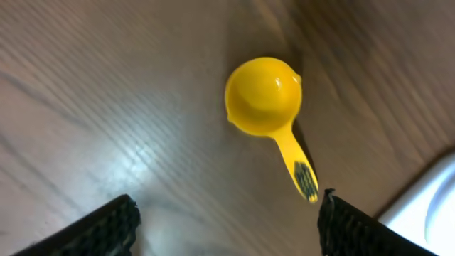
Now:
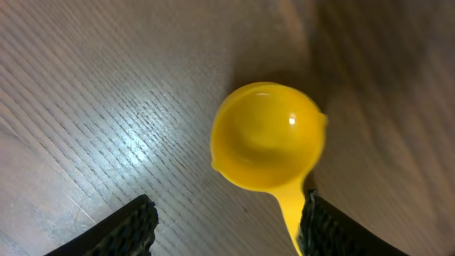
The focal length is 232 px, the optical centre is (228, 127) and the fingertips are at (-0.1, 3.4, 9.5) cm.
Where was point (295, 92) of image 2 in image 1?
[276, 59]
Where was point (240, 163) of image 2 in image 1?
[246, 118]
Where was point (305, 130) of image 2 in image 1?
[287, 88]
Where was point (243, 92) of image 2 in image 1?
[241, 67]
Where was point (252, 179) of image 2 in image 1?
[256, 128]
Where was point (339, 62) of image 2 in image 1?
[306, 42]
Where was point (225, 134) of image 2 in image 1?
[234, 98]
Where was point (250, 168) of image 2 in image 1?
[253, 121]
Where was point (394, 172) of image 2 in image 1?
[358, 119]
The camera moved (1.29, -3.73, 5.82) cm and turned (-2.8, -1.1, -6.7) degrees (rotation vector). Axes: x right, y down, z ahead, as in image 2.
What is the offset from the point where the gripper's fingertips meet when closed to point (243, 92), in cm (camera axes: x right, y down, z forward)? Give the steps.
Match in image 1: (241, 67)
Lens distortion: small
Without the rotation = (241, 67) rotated by (2.8, 1.1, 6.7) degrees = (253, 57)
Parallax in y = 57 - 92 = -35 px
Pixels from centre = 57 - 127 = -70 px
Depth = (focal length · move down - pixels from centre · move ahead) / parallax = (232 · (-3.73) - (-70) · 5.82) / (-35) = (-865.36 - (-407.4)) / (-35) = -457.96 / (-35) = 13.1 cm
Right of the camera = (x - centre x) · depth / focal length = (243 - 228) · 13.1 / 232 = 0.8 cm
Down from the camera = (y - centre y) · depth / focal length = (92 - 127) · 13.1 / 232 = -2.0 cm
Offset = (right, down, depth) - fingertips = (0.8, -2.0, 13.1) - (-0.1, 3.4, 9.5) = (0.9, -5.4, 3.6) cm
Between the fingers? no
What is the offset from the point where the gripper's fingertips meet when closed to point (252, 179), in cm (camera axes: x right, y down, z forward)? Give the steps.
Match in image 1: (256, 128)
Lens distortion: small
Without the rotation = (256, 128) rotated by (2.8, 1.1, 6.7) degrees = (261, 120)
Parallax in y = 120 - 179 = -59 px
Pixels from centre = 120 - 127 = -7 px
Depth = (focal length · move down - pixels from centre · move ahead) / parallax = (232 · (-3.73) - (-7) · 5.82) / (-59) = (-865.36 - (-40.74)) / (-59) = -824.62 / (-59) = 14.0 cm
Right of the camera = (x - centre x) · depth / focal length = (252 - 228) · 14.0 / 232 = 1.4 cm
Down from the camera = (y - centre y) · depth / focal length = (179 - 127) · 14.0 / 232 = 3.1 cm
Offset = (right, down, depth) - fingertips = (1.4, 3.1, 14.0) - (-0.1, 3.4, 9.5) = (1.5, -0.3, 4.5) cm
Between the fingers? no
